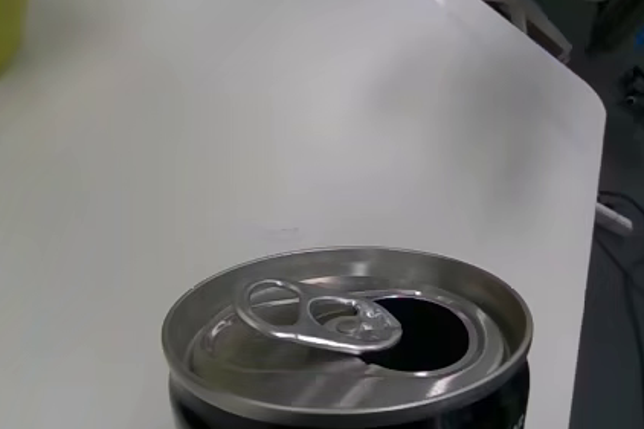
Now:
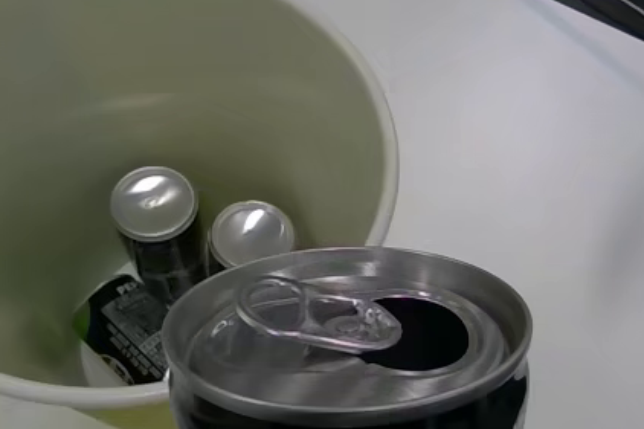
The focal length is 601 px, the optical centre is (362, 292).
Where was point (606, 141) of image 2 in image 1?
[390, 10]
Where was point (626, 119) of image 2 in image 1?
[410, 2]
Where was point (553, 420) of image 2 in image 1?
[309, 198]
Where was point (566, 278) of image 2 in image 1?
[339, 92]
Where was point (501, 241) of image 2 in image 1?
[276, 44]
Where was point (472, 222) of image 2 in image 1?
[248, 19]
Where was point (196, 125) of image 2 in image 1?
out of view
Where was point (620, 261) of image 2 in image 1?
[392, 97]
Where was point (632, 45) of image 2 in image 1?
out of view
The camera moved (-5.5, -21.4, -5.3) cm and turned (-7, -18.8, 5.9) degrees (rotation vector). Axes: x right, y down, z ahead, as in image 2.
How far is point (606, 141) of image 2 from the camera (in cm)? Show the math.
Match in image 1: (390, 10)
Lens distortion: small
Corrected for the turn = (390, 10) rotated by (7, 18.8, -5.9) degrees = (569, -122)
Shift in y = -122 − 141 = -263 px
Pixels from centre = -122 − 292 = -414 px
Depth = (focal length × move down − pixels from centre × move ahead) / shift = (601 × (-21.4) − (-414) × (-5.3)) / (-263) = (-12861.4 − 2194.2) / (-263) = -15055.6 / (-263) = 57.2 cm
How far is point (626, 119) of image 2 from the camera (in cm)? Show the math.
Match in image 1: (410, 2)
Lens distortion: small
Corrected for the turn = (410, 2) rotated by (7, 18.8, -5.9) degrees = (593, -139)
Shift in y = -139 − 119 = -258 px
Pixels from centre = -139 − 292 = -431 px
Depth = (focal length × move down − pixels from centre × move ahead) / shift = (601 × (-21.4) − (-431) × (-5.3)) / (-258) = (-12861.4 − 2284.3) / (-258) = -15145.7 / (-258) = 58.7 cm
